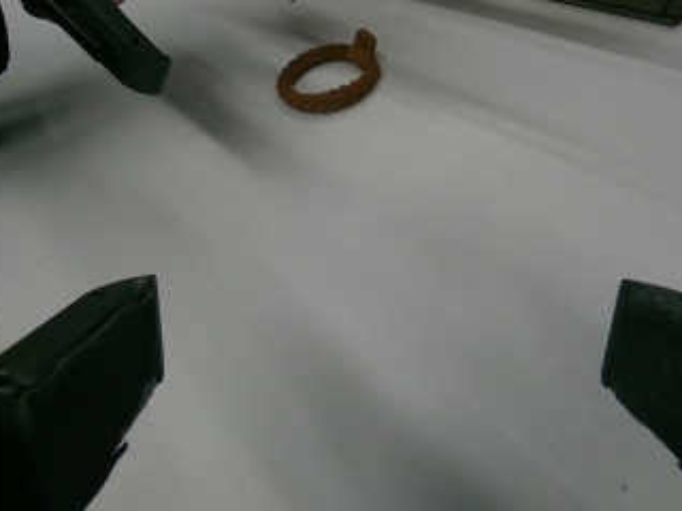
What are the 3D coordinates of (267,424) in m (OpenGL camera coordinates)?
(-0.024, -0.056, -0.152)

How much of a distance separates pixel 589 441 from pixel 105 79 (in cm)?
33.8

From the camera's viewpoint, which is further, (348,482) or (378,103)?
(378,103)

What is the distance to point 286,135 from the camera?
231 mm

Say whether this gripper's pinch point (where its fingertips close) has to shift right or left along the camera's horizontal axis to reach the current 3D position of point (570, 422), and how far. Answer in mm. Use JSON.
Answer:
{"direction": "right", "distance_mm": 58}

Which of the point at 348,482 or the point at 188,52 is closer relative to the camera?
the point at 348,482

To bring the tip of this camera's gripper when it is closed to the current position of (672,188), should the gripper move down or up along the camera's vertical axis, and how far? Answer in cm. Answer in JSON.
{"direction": "up", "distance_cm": 3.0}

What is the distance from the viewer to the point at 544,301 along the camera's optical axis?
153 mm

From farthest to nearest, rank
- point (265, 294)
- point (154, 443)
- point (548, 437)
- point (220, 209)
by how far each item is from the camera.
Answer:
point (220, 209)
point (265, 294)
point (154, 443)
point (548, 437)

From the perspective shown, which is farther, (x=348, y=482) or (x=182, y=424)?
(x=182, y=424)

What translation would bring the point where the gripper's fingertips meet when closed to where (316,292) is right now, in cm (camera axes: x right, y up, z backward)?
(-1.6, -0.8, -6.3)

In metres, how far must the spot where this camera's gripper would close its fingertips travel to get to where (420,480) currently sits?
0.063

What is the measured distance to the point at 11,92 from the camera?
335 mm

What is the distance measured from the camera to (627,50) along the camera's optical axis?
8.12 inches

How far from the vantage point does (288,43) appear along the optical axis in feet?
0.910

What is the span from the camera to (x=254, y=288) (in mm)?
184

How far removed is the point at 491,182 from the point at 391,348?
0.079 meters

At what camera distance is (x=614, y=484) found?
0.396ft

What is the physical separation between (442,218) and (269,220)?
74 mm

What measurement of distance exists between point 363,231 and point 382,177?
1.13 inches

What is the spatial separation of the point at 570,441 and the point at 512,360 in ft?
0.088

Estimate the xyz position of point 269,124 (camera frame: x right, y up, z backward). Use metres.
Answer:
(-0.037, 0.068, -0.239)

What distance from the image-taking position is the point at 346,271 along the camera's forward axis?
17.8 centimetres

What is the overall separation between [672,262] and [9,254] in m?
0.288

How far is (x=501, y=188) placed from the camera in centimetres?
18.2

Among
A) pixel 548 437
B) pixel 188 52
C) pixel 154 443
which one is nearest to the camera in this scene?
pixel 548 437

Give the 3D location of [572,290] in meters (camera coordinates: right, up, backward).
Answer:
(0.075, -0.011, -0.152)
